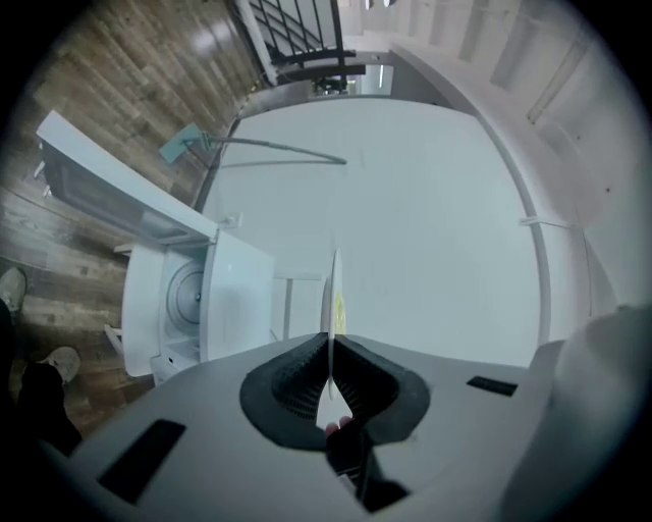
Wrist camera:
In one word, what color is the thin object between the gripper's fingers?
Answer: White
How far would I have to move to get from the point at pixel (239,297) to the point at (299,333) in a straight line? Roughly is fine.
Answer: ~27 centimeters
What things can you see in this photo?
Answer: There is a large white surface, a white appliance with a round opening, a bent metal rod with a teal piece at its end, a wood-look floor, a dark railing and a person's feet.
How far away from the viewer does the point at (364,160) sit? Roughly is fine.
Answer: ~67 centimeters
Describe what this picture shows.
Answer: A fisheye view looks down past a gripper with black ridged fingers at a white surface, with an open white appliance and someone standing on a wood-look floor to the left.
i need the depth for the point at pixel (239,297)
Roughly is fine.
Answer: ~36 centimeters
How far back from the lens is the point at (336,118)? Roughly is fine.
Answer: ~75 centimeters
